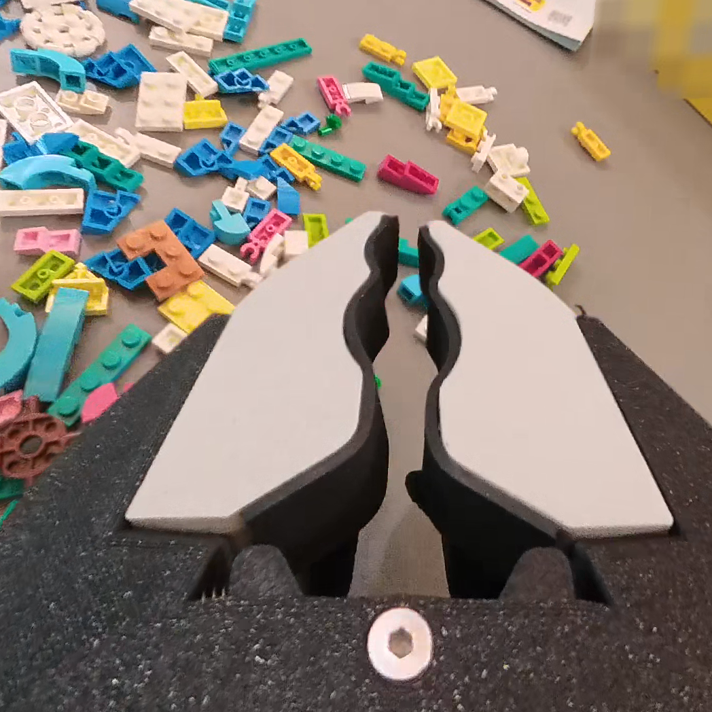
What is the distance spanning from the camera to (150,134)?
20.3 centimetres

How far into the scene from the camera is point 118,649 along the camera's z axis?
56mm

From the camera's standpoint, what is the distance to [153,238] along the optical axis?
0.179 metres

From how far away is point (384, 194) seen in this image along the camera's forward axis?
8.42 inches

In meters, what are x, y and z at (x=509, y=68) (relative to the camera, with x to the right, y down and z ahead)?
(0.080, -0.150, 0.258)

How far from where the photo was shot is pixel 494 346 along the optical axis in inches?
3.44

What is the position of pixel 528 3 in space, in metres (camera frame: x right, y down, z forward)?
(0.098, -0.201, 0.275)

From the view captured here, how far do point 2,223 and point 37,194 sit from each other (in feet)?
0.045

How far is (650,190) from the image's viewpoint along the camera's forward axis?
0.246m

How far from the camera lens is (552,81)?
0.261 m

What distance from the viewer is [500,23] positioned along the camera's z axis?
270mm

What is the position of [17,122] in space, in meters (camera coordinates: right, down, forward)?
(-0.116, -0.083, 0.190)

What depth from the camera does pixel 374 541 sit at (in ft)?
0.558
